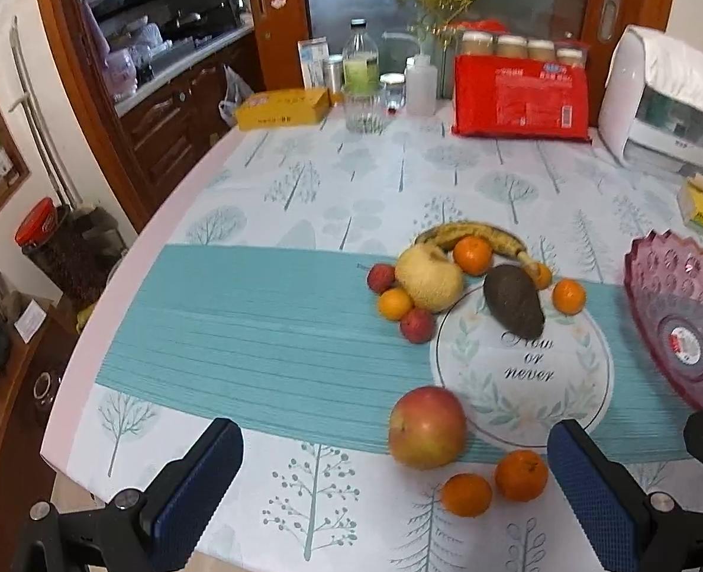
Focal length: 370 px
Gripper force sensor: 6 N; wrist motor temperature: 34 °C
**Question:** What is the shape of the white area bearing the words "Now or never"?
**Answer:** Circular

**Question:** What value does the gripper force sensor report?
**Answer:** The gripper force sensor reports 6 N.

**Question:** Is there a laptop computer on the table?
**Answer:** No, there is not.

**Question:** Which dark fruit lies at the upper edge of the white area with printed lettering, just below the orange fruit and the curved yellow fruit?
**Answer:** An avocado

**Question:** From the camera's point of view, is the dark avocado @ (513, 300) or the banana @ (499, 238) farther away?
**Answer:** the banana

